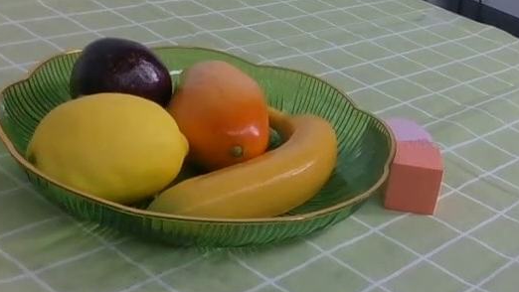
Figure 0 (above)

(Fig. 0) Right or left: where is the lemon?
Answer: left
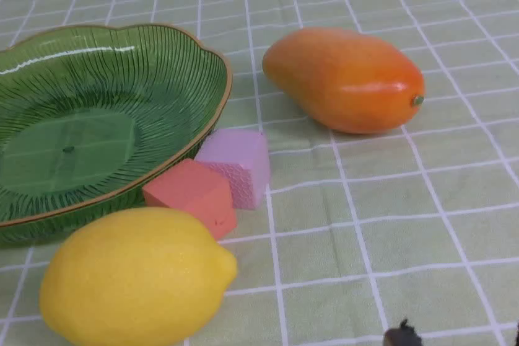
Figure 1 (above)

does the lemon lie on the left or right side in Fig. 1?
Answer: left
